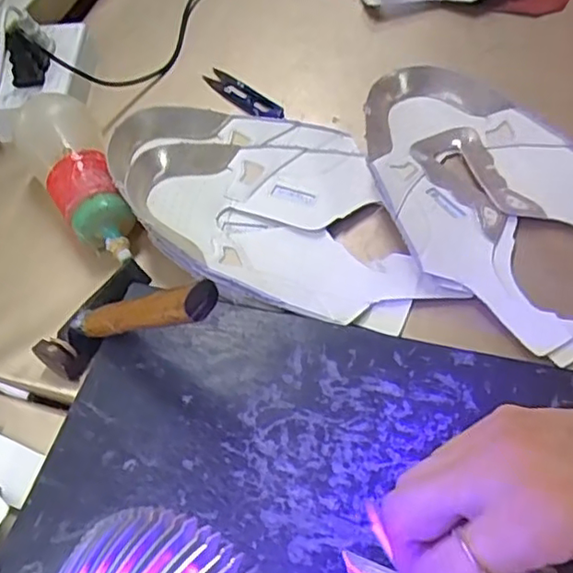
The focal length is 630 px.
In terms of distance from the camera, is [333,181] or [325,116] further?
[325,116]

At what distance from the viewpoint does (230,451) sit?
364mm

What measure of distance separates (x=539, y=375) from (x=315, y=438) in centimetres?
14.1

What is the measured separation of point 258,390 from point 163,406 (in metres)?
0.06

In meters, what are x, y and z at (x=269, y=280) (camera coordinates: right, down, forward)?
(-0.012, -0.004, 0.436)

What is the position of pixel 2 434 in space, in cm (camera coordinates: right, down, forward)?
(-18.2, 9.5, 39.8)

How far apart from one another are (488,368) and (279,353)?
0.424 feet

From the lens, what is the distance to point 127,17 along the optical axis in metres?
0.70

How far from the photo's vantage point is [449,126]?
515 millimetres

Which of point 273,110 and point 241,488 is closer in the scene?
point 241,488

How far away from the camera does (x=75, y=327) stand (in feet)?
1.36

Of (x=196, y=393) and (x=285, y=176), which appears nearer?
(x=196, y=393)

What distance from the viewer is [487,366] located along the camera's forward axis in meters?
0.38

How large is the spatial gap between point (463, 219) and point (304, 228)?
0.12m

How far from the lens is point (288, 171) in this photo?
1.645 feet

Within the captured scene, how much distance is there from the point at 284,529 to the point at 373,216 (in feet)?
0.78

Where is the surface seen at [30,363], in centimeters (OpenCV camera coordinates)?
(-17.7, 5.3, 43.1)

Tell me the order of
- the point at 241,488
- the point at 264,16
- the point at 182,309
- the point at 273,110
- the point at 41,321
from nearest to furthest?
the point at 182,309 → the point at 241,488 → the point at 41,321 → the point at 273,110 → the point at 264,16

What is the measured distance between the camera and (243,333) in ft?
1.34

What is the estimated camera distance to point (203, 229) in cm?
46.5

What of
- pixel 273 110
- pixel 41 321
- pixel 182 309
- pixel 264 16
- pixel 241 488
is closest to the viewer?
pixel 182 309

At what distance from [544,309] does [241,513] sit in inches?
9.58

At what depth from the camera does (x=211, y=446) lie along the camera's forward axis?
0.37 metres
